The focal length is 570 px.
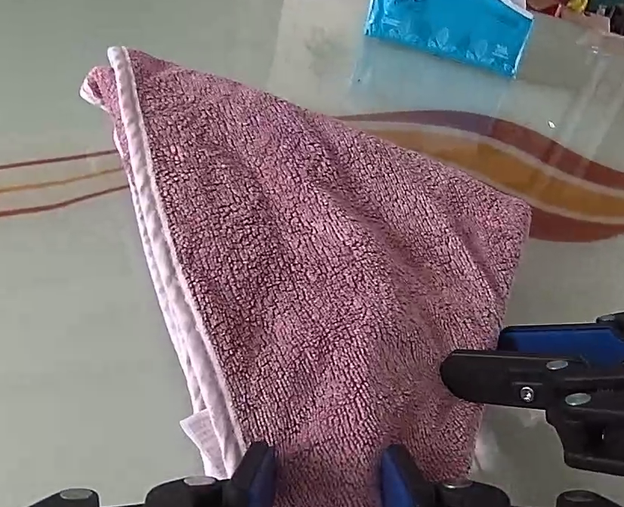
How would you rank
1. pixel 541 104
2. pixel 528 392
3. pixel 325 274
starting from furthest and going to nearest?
pixel 541 104, pixel 325 274, pixel 528 392

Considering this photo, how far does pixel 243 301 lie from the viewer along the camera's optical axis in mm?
180

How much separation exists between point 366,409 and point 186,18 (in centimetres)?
37.9

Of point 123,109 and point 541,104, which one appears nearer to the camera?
point 123,109

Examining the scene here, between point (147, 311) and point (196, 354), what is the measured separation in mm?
58

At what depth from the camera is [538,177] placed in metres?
0.346

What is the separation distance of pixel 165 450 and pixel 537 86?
43.6 centimetres

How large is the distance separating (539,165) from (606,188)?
0.055 m

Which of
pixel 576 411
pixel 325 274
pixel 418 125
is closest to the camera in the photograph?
pixel 576 411

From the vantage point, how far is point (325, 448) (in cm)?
15.4

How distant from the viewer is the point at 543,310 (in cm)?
25.6

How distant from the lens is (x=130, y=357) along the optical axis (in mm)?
199

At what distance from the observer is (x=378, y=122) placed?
35.2cm

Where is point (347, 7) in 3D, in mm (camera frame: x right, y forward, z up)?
(32, 500, 234)

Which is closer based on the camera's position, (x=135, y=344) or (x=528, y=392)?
(x=528, y=392)

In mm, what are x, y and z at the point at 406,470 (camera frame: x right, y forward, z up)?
(22, 124, -50)

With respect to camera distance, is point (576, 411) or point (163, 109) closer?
point (576, 411)

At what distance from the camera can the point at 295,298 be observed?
184 millimetres

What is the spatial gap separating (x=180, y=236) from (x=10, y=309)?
0.082 meters

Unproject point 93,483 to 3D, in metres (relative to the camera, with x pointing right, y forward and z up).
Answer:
(-0.072, 0.162, -0.072)

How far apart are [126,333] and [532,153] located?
292 mm

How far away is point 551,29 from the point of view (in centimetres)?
62.0

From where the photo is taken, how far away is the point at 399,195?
0.222 m
